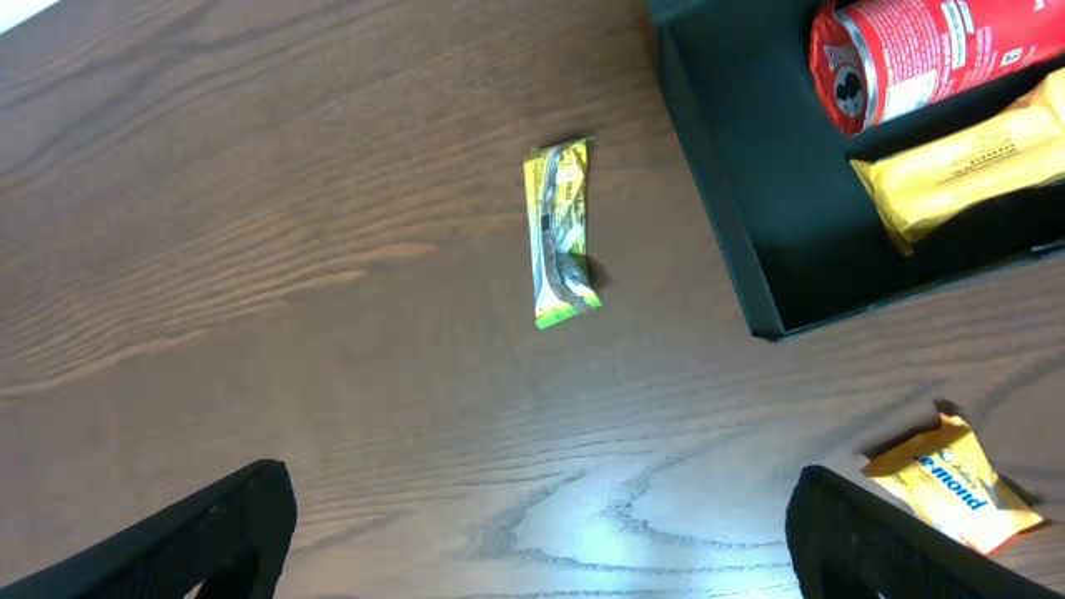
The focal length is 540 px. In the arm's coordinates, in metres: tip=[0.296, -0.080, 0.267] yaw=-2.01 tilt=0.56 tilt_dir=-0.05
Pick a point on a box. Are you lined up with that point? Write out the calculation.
Box: pixel (819, 268)
Going straight down, the gripper lands at: (630, 373)
Offset right in the image: about 0.117 m
Offset up in the image: about 0.068 m
Image right, in the arm's axes = (cos(yaw), sin(yaw)) = (cos(-2.01), sin(-2.01)) = (-0.425, -0.905)
Image up, in the arm's axes = (-sin(yaw), cos(yaw)) = (0.905, -0.425)
Move = offset right * image right + offset up * image up = 0.117 * (-0.425, -0.905) + 0.068 * (0.905, -0.425) = (0.012, -0.135) m
Target = tip + move = (0.296, -0.080) + (0.012, -0.135) = (0.308, -0.215) m
Length of the move = sqrt(0.012^2 + (-0.135)^2) = 0.136 m
Lined up (within 0.02 m)? 0.136 >= 0.02, so no
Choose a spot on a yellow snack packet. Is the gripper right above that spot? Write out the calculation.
Yellow snack packet: pixel (934, 471)
Going straight down, the gripper lands at: (630, 373)
Offset right in the image: about 0.169 m
Offset up in the image: about -0.048 m
Image right, in the arm's axes = (cos(yaw), sin(yaw)) = (cos(-2.01), sin(-2.01)) = (-0.425, -0.905)
Image up, in the arm's axes = (-sin(yaw), cos(yaw)) = (0.905, -0.425)
Move = offset right * image right + offset up * image up = 0.169 * (-0.425, -0.905) + (-0.048) * (0.905, -0.425) = (-0.115, -0.133) m
Target = tip + move = (0.296, -0.080) + (-0.115, -0.133) = (0.181, -0.213) m
Length of the move = sqrt((-0.115)^2 + (-0.133)^2) = 0.176 m
Lined up (within 0.02 m)? 0.176 >= 0.02, so no
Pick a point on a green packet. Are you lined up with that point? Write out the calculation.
Green packet: pixel (556, 165)
Going straight down, the gripper lands at: (630, 373)
Offset right in the image: about -0.044 m
Offset up in the image: about 0.134 m
Image right, in the arm's axes = (cos(yaw), sin(yaw)) = (cos(-2.01), sin(-2.01)) = (-0.425, -0.905)
Image up, in the arm's axes = (-sin(yaw), cos(yaw)) = (0.905, -0.425)
Move = offset right * image right + offset up * image up = -0.044 * (-0.425, -0.905) + 0.134 * (0.905, -0.425) = (0.140, -0.017) m
Target = tip + move = (0.296, -0.080) + (0.140, -0.017) = (0.436, -0.097) m
Length of the move = sqrt(0.140^2 + (-0.017)^2) = 0.141 m
Lined up (within 0.02 m)? 0.141 >= 0.02, so no
